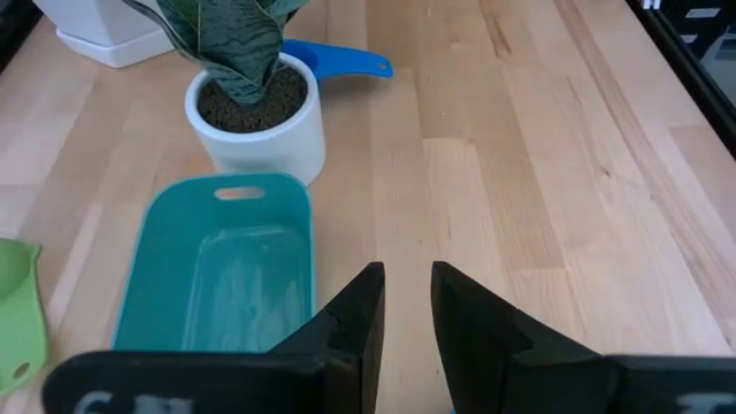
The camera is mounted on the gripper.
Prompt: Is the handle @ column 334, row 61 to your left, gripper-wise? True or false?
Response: True.

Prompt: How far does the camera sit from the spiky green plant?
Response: 197 millimetres.

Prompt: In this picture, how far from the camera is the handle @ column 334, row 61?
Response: 355 millimetres.

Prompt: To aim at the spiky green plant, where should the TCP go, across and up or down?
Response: 90 millimetres left / 77 millimetres up.

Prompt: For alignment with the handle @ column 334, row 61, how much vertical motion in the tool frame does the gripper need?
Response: 69 millimetres up.

